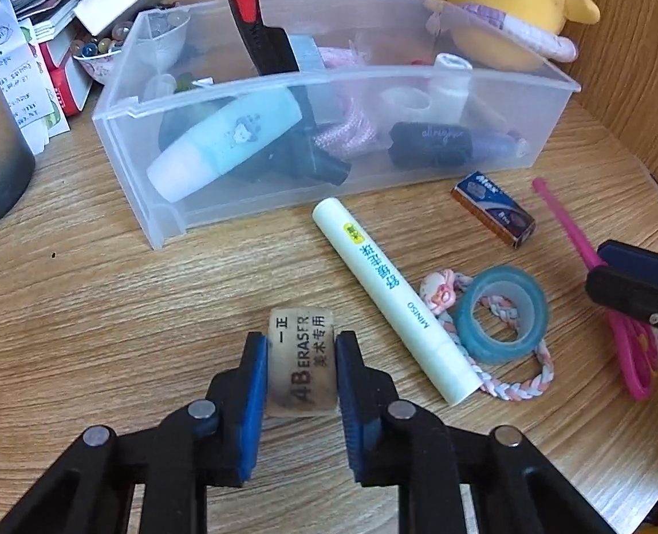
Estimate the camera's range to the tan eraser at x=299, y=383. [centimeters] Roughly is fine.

Roughly 12 cm from the viewpoint.

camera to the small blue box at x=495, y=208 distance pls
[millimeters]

Looks like 181 mm.

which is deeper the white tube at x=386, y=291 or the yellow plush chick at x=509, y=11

The more distant is the yellow plush chick.

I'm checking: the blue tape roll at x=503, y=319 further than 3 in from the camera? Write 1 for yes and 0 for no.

1

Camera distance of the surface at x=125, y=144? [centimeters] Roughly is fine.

Estimated at 11 cm.

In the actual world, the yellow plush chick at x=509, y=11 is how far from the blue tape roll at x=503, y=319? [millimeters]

Just about 293 mm.

